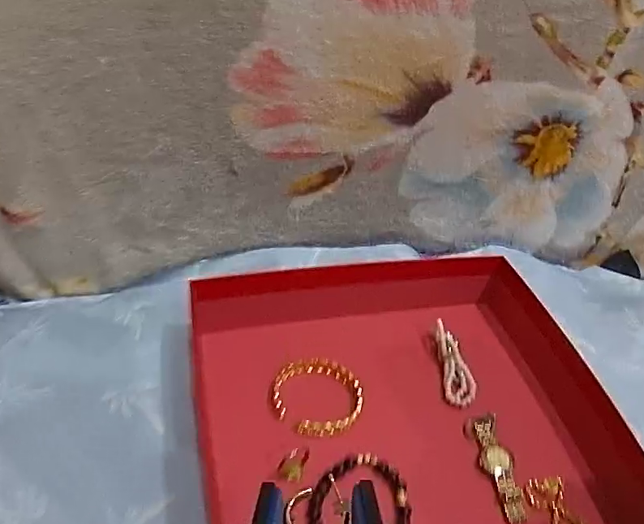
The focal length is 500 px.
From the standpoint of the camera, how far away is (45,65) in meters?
0.307

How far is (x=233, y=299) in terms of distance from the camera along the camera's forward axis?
34.4 centimetres

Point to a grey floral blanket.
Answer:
(395, 83)

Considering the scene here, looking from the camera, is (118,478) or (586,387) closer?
(118,478)

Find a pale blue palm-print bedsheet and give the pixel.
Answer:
(32, 424)

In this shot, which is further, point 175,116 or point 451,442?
point 175,116

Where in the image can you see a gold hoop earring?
(315, 517)

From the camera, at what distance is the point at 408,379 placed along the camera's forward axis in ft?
1.085

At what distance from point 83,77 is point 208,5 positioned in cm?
10.4

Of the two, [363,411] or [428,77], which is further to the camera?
[428,77]

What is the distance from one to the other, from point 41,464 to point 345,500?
0.187 meters

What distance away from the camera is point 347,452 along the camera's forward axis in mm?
278

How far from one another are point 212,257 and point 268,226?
0.060 m

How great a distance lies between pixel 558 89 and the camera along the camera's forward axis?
363 mm

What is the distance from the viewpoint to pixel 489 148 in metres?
0.400

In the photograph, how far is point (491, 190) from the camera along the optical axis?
0.429 m

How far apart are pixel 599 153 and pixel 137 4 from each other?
39.9cm

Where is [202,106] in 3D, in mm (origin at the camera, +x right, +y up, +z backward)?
(-87, 119, -354)

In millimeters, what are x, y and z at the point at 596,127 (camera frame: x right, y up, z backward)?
(240, 131, -387)

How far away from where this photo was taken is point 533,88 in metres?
0.364
